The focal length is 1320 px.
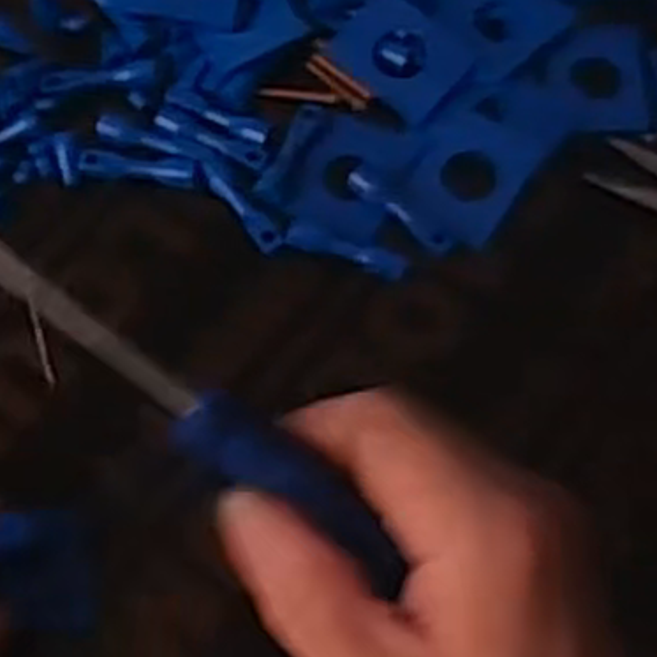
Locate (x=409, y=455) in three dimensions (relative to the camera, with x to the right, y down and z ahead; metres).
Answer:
(0.018, 0.028, 0.291)

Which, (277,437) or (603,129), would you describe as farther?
(603,129)

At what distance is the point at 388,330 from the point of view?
0.401 meters

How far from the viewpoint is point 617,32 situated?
0.448m

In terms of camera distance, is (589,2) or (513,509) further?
(589,2)

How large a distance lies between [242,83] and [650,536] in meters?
0.193

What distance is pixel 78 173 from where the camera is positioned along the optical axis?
1.387ft

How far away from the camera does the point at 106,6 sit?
0.449m

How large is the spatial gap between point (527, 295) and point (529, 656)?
0.504 ft

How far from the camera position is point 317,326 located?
403 millimetres

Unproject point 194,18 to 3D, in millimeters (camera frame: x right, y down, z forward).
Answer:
(-44, -101, 446)

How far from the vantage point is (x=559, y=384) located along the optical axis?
39.5cm

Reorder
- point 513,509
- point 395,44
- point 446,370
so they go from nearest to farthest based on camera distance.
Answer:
point 513,509 → point 446,370 → point 395,44

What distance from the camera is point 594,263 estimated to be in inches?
16.24

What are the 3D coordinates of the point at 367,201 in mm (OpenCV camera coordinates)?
(12, -39, 415)

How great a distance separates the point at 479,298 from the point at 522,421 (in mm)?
42

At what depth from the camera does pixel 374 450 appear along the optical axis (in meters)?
0.297

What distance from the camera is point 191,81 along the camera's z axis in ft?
1.426

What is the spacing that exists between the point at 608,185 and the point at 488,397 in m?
0.083

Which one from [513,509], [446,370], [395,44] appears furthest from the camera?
[395,44]

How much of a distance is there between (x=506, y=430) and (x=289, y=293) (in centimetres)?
7.9

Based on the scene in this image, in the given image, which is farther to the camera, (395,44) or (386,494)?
(395,44)

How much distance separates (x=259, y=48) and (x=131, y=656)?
201 mm
